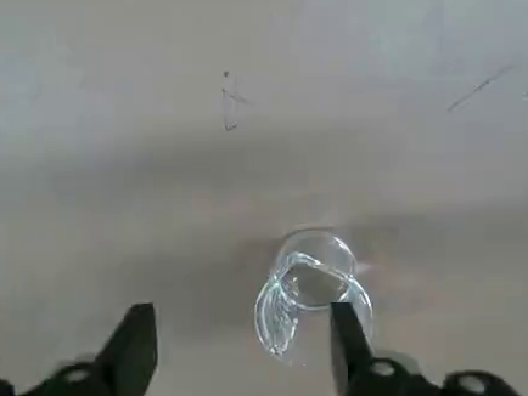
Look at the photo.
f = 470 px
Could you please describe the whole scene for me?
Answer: A clear, shiny, see-through object that looks like a glass or plastic cup is on a plain greyish surface. The surface has a few thin dark marks on it, and two black gripper fingers reach in from the bottom of the view.
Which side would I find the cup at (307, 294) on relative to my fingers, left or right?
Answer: Going by the photo, right.
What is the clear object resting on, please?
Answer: A plain greyish surface.
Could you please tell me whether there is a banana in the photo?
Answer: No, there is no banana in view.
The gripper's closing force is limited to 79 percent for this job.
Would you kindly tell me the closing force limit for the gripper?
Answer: 79 percent.
